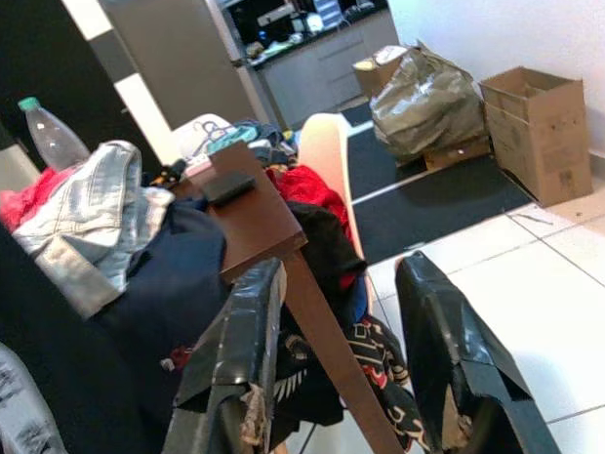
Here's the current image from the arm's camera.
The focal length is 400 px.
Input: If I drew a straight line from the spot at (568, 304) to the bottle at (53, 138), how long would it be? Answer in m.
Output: My estimate is 1.222 m.
